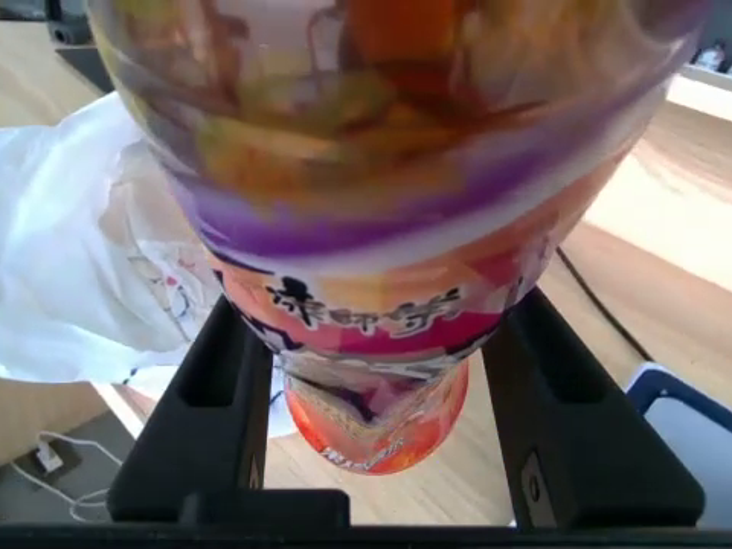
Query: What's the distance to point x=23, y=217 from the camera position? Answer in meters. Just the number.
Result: 0.293
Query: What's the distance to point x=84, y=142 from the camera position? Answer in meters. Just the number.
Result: 0.340
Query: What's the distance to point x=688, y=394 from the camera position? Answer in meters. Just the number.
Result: 0.251
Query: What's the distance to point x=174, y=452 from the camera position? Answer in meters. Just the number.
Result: 0.071
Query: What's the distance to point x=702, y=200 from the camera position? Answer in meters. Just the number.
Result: 0.501
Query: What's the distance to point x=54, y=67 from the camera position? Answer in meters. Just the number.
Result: 0.621
